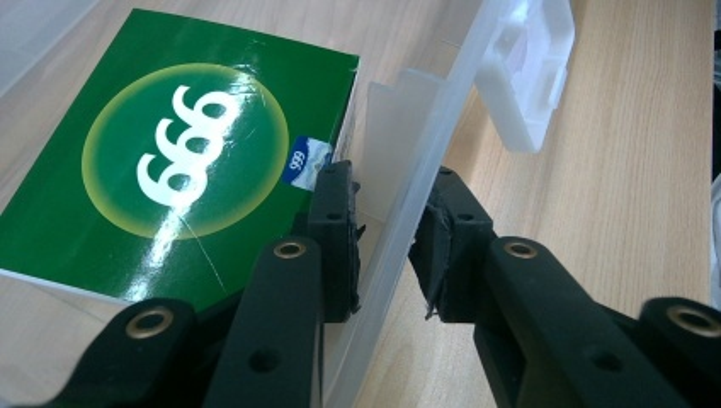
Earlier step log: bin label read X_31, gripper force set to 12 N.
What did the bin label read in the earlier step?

It read X_31.

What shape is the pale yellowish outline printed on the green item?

It is a circle.

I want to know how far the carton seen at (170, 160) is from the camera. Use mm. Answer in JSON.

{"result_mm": 99}

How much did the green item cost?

The photo can't tell me that.

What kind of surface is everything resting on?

A light wood-grain surface.

